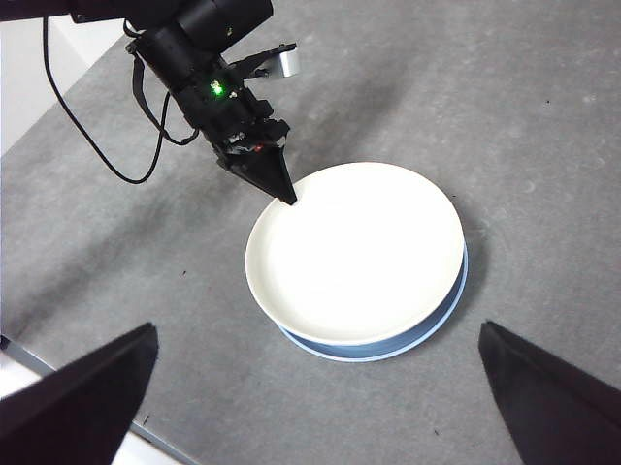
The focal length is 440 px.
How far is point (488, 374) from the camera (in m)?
0.117
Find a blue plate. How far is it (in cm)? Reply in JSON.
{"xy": [393, 346], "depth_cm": 37.1}
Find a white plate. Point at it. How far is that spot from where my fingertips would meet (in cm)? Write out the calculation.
Where the fingertips would meet: at (321, 336), depth ≈ 12.3 cm
White plate: at (350, 265), depth ≈ 42.2 cm
Ahead = object depth - fingertip depth = 42.2 - 12.3 = 29.9 cm
Right of the fingertips ≈ 3.0 cm
Down from the fingertips ≈ 0.4 cm
Straight-line distance = sqrt(ahead^2 + right^2 + down^2) = sqrt(29.9^2 + 3.0^2 + 0.4^2) = 30.1 cm
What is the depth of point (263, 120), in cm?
40.2
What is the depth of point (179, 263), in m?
0.512
